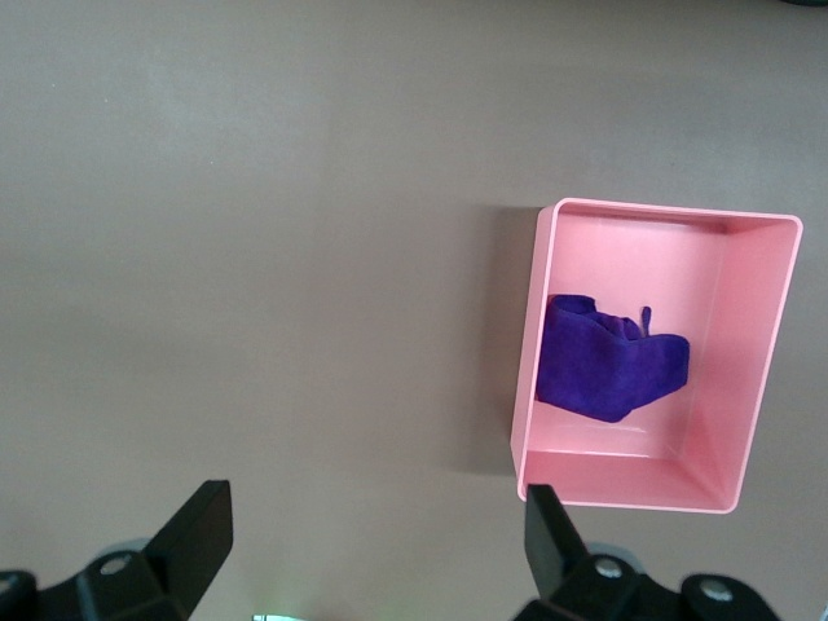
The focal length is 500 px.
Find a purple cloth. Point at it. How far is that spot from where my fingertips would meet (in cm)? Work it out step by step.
Where the fingertips would meet: pixel (384, 494), depth ≈ 16.4 cm
Purple cloth: pixel (602, 369), depth ≈ 56.6 cm
Forward = object depth − fingertip depth = 56.6 − 16.4 = 40.2 cm
Right of the fingertips ≈ 22.0 cm
Down from the fingertips ≈ 0.5 cm
Distance = √(forward² + right² + down²) = √(40.2² + 22.0² + 0.5²) = 45.8 cm
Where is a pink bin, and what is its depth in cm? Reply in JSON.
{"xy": [712, 271], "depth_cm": 58.4}
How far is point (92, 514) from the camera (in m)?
0.654
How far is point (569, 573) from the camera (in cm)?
10.7
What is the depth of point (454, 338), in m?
0.602
